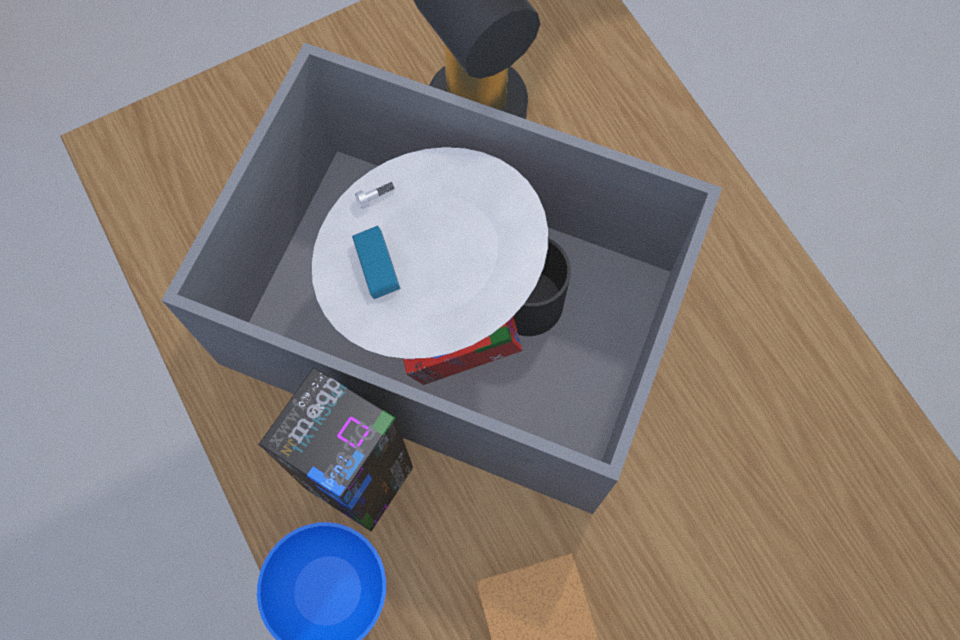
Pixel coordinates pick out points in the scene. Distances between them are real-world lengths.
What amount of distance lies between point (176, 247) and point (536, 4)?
1.538 feet

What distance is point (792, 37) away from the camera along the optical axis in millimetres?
2040

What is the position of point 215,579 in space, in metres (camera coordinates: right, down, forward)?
(-0.466, 0.457, 1.661)

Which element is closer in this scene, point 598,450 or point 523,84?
point 598,450

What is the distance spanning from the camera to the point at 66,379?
5.859 feet

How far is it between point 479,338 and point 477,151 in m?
0.182

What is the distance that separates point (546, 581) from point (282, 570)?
0.230 m

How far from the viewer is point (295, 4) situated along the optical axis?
2.075 m

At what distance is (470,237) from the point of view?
2.629 feet

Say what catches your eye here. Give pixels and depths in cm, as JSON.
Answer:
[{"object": "plate", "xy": [437, 250], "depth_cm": 80.2}, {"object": "bolt", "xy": [373, 194], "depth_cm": 82.2}]

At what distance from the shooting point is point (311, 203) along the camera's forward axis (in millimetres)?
956

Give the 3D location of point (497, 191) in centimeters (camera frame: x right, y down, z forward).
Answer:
(1.5, -11.0, 80.8)

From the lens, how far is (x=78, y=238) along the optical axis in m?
1.885

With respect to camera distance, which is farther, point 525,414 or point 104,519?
point 104,519

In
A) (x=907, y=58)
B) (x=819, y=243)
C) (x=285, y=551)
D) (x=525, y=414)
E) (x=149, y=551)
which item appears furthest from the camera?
(x=907, y=58)

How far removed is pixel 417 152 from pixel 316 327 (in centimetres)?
20.0

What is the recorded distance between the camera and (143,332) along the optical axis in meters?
1.817

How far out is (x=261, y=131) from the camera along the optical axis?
794 mm
